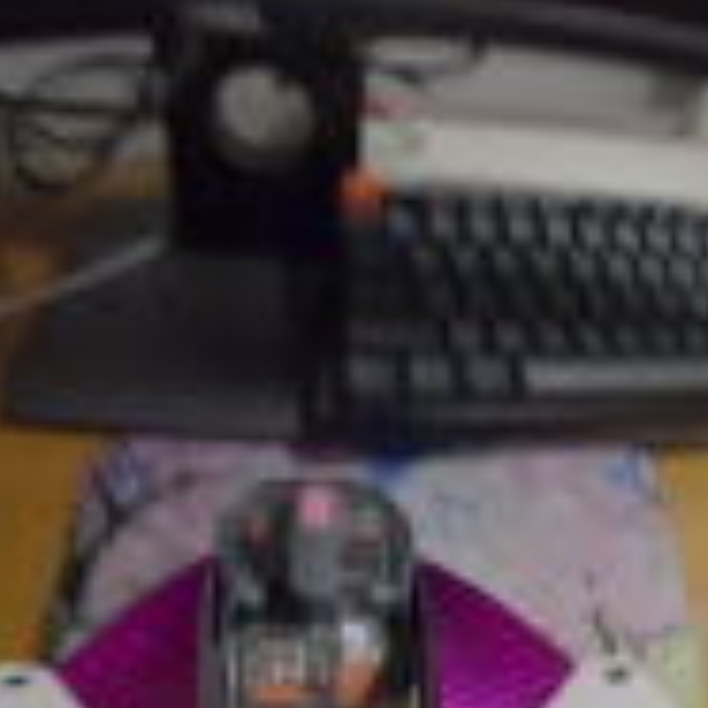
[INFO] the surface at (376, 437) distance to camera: 290 mm.
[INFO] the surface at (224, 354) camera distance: 325 mm.
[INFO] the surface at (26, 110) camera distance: 321 mm.
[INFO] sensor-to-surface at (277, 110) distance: 367 mm.
